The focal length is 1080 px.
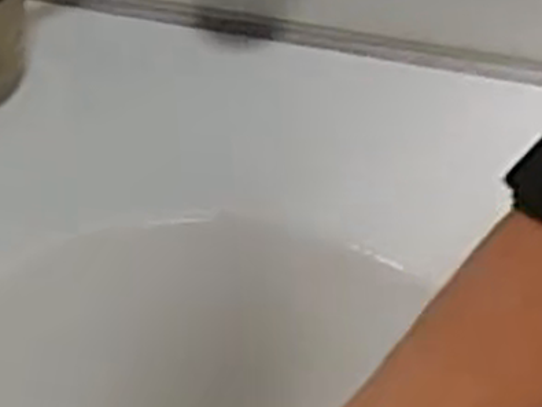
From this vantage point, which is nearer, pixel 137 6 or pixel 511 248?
pixel 511 248

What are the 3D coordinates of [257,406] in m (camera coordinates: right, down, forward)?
(-0.007, 0.105, 0.564)

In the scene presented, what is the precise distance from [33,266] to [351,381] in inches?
6.84

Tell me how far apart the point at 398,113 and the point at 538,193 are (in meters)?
0.290

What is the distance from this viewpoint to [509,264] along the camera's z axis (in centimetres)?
35.4

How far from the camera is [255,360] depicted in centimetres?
55.7

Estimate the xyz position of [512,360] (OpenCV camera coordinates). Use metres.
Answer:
(0.075, 0.049, 0.348)

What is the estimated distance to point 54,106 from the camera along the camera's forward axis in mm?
618

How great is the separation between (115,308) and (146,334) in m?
0.021

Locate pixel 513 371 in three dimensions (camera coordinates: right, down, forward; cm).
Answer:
(7.5, 5.2, 34.9)

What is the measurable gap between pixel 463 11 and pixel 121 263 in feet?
0.774

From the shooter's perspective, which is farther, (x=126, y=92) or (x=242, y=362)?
(x=126, y=92)

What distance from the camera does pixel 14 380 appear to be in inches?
20.88

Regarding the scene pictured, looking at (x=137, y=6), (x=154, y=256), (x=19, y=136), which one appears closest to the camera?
(x=154, y=256)

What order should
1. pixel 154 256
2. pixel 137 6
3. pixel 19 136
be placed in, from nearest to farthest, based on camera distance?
pixel 154 256 → pixel 19 136 → pixel 137 6

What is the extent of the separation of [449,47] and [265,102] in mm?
110

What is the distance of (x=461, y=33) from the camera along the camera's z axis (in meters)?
0.624

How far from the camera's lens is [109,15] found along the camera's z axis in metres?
0.660

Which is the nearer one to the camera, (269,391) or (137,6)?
(269,391)

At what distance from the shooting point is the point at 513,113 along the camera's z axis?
2.070ft

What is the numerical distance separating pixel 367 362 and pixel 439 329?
197mm

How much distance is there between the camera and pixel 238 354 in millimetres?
555

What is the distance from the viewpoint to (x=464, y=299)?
368 mm
